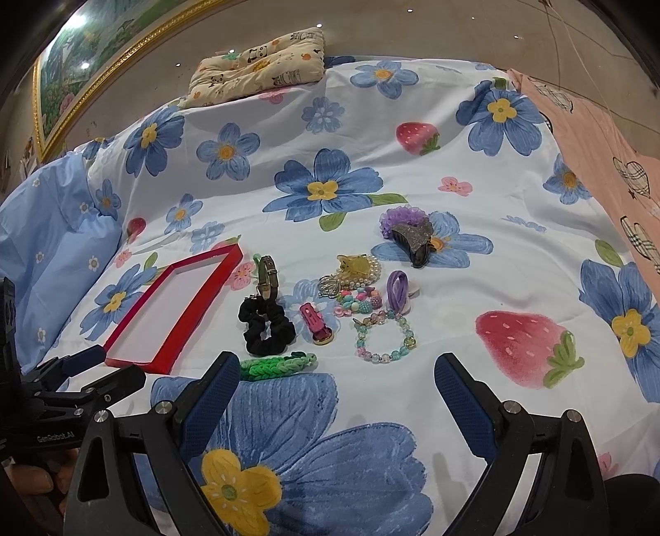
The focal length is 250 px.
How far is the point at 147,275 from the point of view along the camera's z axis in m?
0.512

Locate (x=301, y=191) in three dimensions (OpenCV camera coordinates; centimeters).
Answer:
(-8.3, -22.5, 59.8)

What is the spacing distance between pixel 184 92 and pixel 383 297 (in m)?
0.970

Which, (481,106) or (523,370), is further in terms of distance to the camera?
(481,106)

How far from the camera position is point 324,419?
17.4cm

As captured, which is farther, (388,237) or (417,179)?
(417,179)

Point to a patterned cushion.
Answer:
(256, 66)

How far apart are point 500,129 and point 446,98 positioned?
164 millimetres

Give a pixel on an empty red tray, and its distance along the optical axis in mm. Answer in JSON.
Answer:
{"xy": [173, 338], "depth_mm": 274}

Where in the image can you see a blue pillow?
(45, 248)

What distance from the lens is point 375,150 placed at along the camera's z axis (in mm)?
582

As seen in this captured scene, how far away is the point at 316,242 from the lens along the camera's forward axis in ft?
1.377

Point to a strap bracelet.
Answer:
(268, 276)

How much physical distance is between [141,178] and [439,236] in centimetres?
84.8

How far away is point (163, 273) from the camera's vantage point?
0.481 m

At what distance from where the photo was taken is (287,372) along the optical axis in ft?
0.674

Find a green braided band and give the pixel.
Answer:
(276, 365)

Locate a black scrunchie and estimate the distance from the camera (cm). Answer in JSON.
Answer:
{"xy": [266, 326], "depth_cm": 28.5}

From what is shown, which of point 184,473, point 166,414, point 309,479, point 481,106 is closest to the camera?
point 184,473

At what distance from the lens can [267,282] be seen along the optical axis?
31.7cm

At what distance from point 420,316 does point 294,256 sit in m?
0.225

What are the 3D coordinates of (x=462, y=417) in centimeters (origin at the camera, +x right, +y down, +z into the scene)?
(5.0, 5.2, 8.0)

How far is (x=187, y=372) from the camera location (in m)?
0.251
